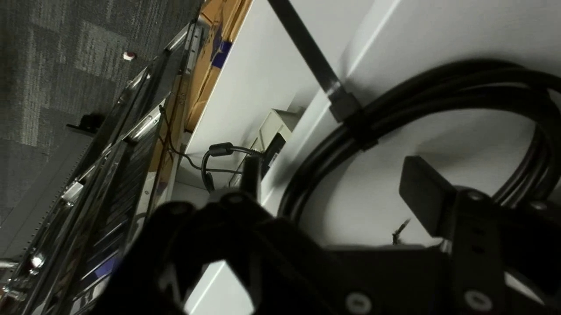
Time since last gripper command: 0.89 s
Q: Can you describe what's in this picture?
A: A dark gripper is over a white surface with a coiled black cable held by a tie, with another cable, metal rails and a grey patterned floor in the background.
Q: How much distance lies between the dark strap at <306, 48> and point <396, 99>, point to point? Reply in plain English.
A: The dark strap at <306, 48> and point <396, 99> sit about 45 millimeters from each other.
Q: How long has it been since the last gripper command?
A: It has been 0.89 s since the last gripper command.
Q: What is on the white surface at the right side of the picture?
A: It is a black cable wound into a loose coil.
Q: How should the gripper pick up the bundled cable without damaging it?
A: Grip several strands of the coil together gently, and lift slowly without pinching or bending them sharply.
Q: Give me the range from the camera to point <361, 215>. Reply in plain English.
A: The depth of point <361, 215> is 191 millimeters.
